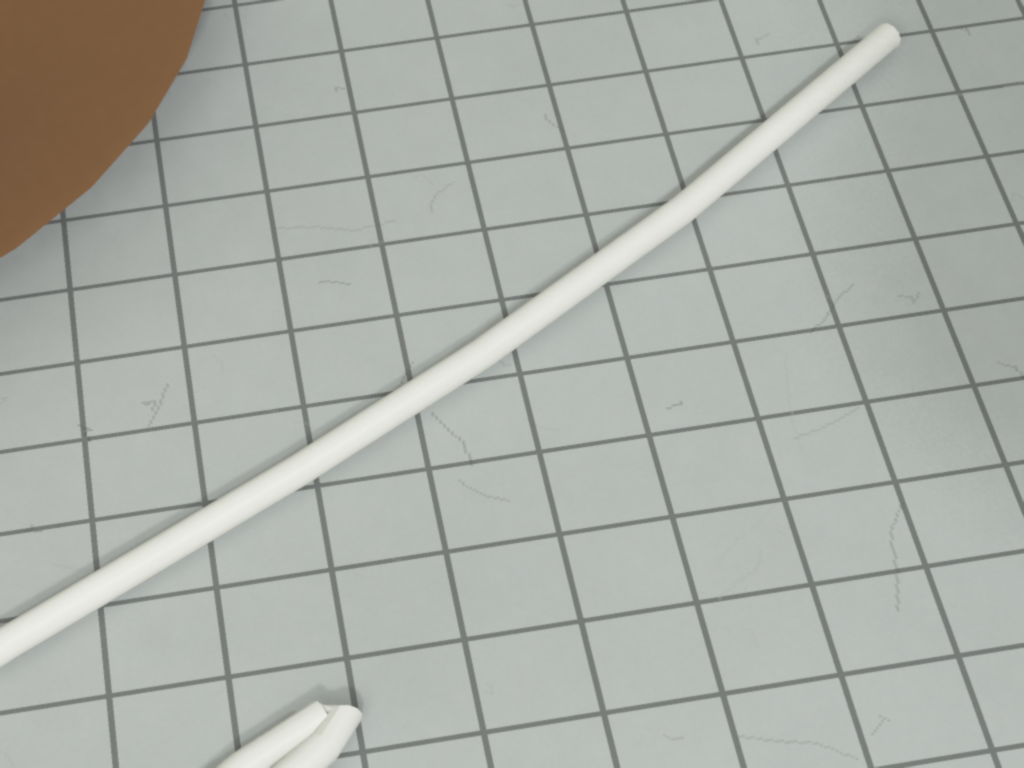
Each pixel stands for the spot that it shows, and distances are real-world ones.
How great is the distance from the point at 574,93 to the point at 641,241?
0.047 metres

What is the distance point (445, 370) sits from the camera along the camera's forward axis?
48.6cm

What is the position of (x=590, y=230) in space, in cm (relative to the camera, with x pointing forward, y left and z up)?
(51.6, -1.4, 2.7)

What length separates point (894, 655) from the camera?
1.464 feet

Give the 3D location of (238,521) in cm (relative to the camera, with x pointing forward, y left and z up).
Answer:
(46.7, 4.4, -2.2)

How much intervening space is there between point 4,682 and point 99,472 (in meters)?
0.045

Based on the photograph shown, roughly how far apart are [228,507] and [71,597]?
3.0 cm

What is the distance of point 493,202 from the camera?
0.522 metres

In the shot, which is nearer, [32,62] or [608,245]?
[608,245]

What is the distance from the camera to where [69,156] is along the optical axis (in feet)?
1.673

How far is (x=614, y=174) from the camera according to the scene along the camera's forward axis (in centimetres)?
52.6

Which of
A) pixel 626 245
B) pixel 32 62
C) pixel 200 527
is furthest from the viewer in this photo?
pixel 32 62

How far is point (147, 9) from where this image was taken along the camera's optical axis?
0.539m

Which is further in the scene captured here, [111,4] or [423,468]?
[111,4]

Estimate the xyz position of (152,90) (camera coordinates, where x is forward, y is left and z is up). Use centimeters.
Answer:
(51.8, 6.4, 5.2)

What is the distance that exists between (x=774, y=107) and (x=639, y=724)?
145 mm

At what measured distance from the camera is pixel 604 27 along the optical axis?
55.6cm

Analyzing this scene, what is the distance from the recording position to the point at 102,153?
50.7 cm

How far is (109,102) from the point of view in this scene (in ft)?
1.707

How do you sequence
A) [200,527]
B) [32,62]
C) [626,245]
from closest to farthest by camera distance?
[200,527] < [626,245] < [32,62]

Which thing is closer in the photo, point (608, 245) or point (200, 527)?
point (200, 527)

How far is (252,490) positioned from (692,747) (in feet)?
0.278

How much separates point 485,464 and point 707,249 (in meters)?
0.063
